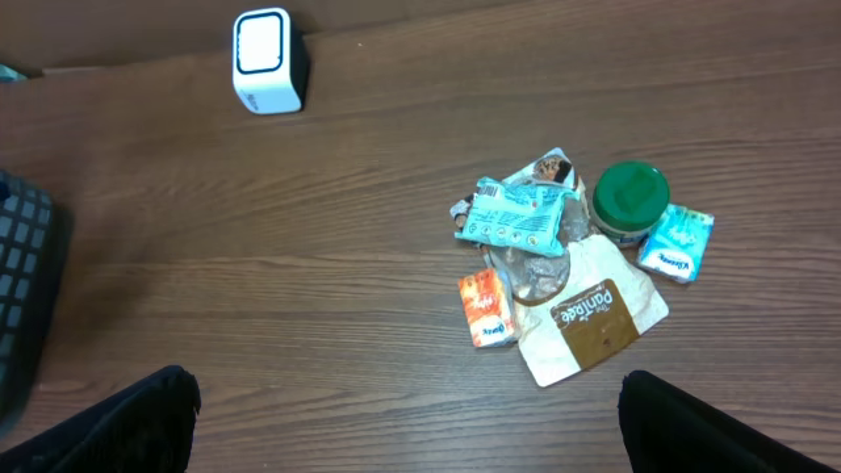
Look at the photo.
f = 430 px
### Can I get the width of the green-lidded jar?
62 mm.

### What's the range from the camera to the green-lidded jar?
399 mm.

